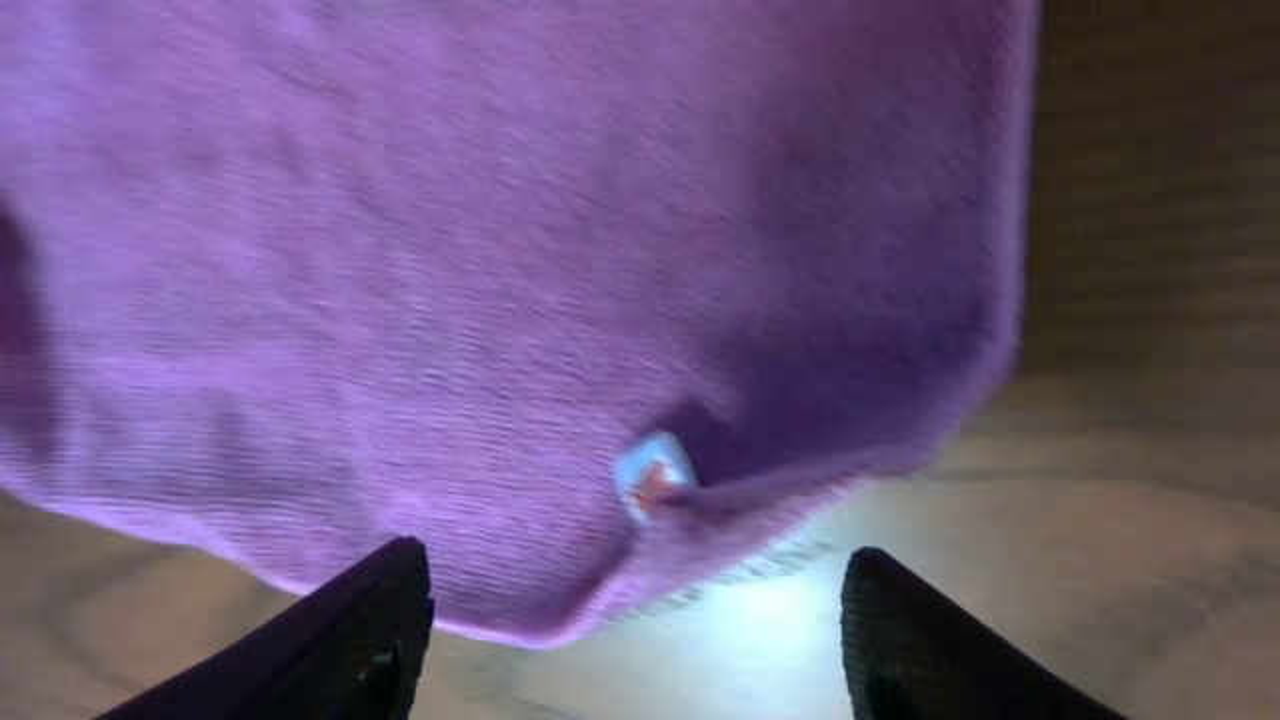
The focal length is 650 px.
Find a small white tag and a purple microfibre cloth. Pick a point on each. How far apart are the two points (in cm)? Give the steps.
Small white tag: at (655, 479), depth ≈ 13.9 cm
Purple microfibre cloth: at (433, 241), depth ≈ 14.7 cm
Difference in the image plane ≈ 7.3 cm
Depth difference = 14.7 - 13.9 = 0.8 cm
Straight-line distance = sqrt(difference in the image plane^2 + depth difference^2) = sqrt(7.3^2 + 0.8^2) = 7.3 cm
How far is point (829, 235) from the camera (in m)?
0.120
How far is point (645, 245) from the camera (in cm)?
13.2
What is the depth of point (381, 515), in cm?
17.1
